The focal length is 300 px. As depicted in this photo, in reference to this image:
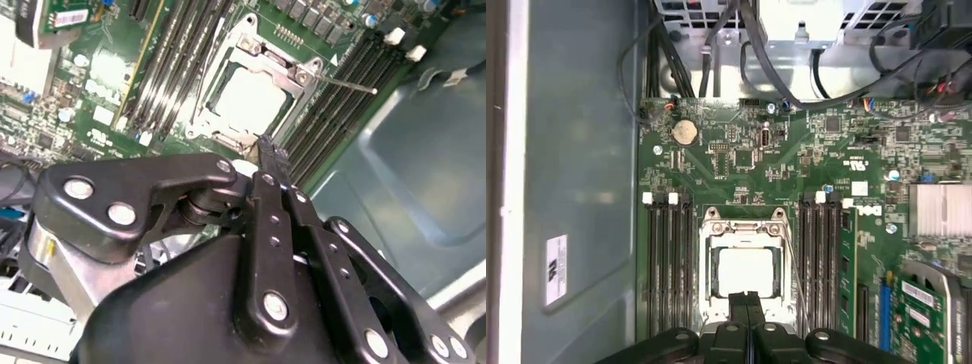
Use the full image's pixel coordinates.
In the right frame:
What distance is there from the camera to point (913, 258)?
246mm

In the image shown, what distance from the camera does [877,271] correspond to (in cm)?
24.7

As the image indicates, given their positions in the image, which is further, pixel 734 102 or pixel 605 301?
pixel 734 102

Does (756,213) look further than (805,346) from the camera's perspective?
Yes

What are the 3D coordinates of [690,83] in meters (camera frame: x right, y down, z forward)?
(-0.033, -0.091, 0.269)

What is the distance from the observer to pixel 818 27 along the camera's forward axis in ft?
0.558

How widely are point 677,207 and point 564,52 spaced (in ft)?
0.453

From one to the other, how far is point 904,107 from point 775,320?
20.8 centimetres

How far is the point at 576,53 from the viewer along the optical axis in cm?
15.4

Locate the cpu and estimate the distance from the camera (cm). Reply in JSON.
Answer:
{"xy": [745, 272], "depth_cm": 24.1}

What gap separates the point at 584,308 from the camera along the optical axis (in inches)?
6.71

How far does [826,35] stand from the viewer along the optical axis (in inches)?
6.69

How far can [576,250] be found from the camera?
160 mm

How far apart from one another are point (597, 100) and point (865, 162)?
207mm

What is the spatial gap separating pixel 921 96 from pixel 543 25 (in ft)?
0.879

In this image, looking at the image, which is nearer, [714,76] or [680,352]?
[680,352]

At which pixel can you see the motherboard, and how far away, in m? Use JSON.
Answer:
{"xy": [790, 174], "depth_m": 0.250}

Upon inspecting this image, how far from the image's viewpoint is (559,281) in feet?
0.473

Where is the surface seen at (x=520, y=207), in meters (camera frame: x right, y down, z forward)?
(-0.071, 0.008, 0.102)
